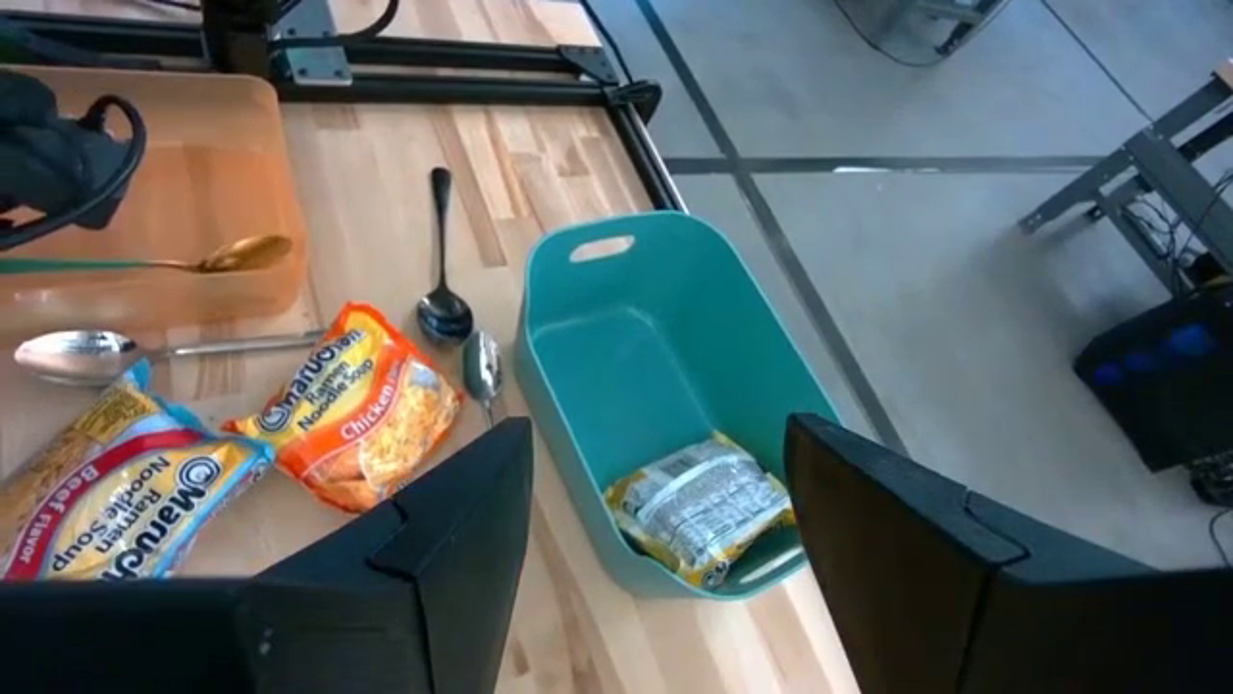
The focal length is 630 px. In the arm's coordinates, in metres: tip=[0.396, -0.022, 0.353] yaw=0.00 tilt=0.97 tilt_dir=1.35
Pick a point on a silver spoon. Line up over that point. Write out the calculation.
Silver spoon: pixel (79, 351)
Going straight down, the gripper lands at: (457, 665)
Error right in the image ≈ -0.259 m
Error up in the image ≈ 0.160 m
Image right, in the arm's axes = (cos(yaw), sin(yaw)) = (cos(0.00), sin(0.00)) = (1.000, 0.000)
Image up, in the arm's axes = (-sin(yaw), cos(yaw)) = (0.000, 1.000)
Move = error right * image right + error up * image up = -0.259 * (1.000, 0.000) + 0.160 * (0.000, 1.000) = (-0.259, 0.160) m
Target = tip + move = (0.396, -0.022) + (-0.259, 0.160) = (0.137, 0.138) m
Distance to move = sqrt((-0.259)^2 + 0.160^2) = 0.304 m
Already lined up (within 0.02 m)? 0.304 >= 0.02, so no
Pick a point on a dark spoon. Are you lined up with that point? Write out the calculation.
Dark spoon: pixel (444, 299)
Going straight down, the gripper lands at: (457, 665)
Error right in the image ≈ -0.049 m
Error up in the image ≈ 0.265 m
Image right, in the arm's axes = (cos(yaw), sin(yaw)) = (cos(0.00), sin(0.00)) = (1.000, 0.000)
Image up, in the arm's axes = (-sin(yaw), cos(yaw)) = (0.000, 1.000)
Move = error right * image right + error up * image up = -0.049 * (1.000, 0.000) + 0.265 * (0.000, 1.000) = (-0.049, 0.265) m
Target = tip + move = (0.396, -0.022) + (-0.049, 0.265) = (0.347, 0.243) m
Distance to move = sqrt((-0.049)^2 + 0.265^2) = 0.269 m
Lined up (within 0.02 m)? 0.269 >= 0.02, so no
